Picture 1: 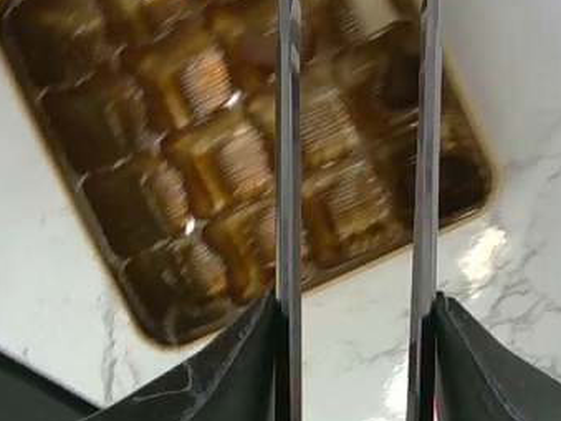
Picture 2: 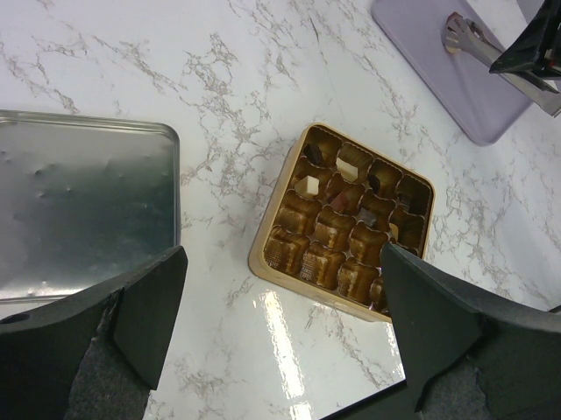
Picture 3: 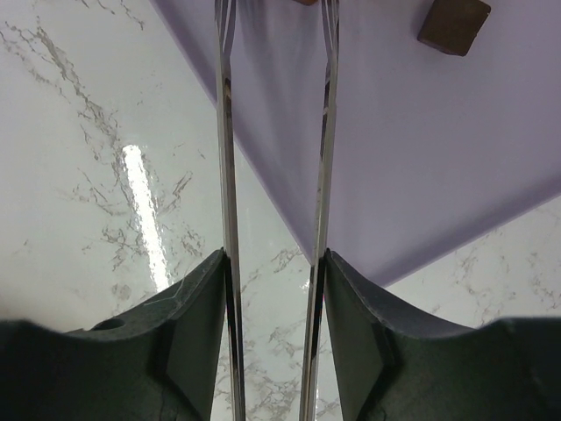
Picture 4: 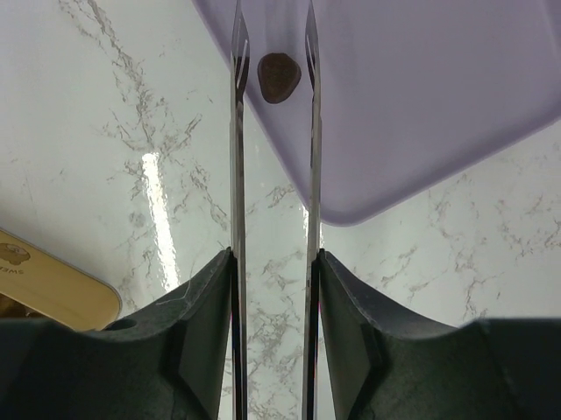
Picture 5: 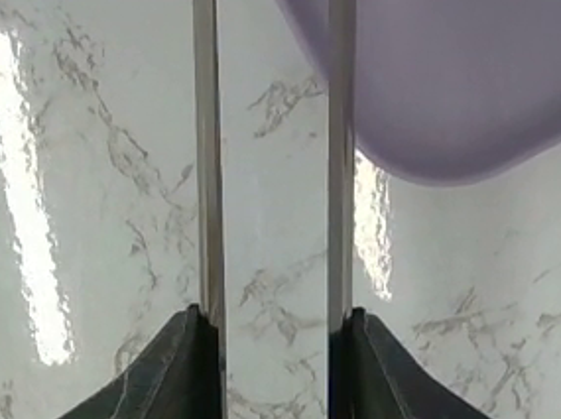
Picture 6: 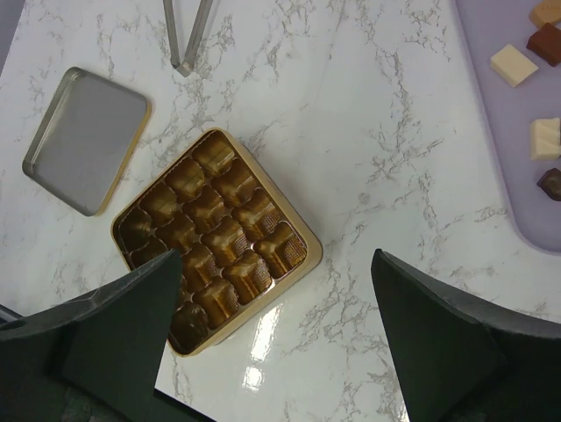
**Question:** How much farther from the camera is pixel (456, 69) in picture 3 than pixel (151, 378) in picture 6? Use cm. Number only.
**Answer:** 8.3

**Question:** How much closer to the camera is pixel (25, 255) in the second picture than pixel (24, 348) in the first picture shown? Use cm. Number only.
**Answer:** 7.3

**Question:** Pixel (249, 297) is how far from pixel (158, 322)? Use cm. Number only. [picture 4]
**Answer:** 22.4

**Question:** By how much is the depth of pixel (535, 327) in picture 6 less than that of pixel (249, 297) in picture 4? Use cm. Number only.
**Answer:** 22.3

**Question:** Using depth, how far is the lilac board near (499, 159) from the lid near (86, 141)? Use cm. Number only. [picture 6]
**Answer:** 53.1

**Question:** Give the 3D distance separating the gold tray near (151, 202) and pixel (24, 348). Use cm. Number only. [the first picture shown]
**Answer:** 12.6

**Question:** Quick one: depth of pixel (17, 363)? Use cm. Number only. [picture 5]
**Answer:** 26.5

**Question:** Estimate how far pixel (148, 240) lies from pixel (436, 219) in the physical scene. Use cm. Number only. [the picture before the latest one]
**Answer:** 9.4

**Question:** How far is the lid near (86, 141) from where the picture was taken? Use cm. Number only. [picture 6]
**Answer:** 50.5

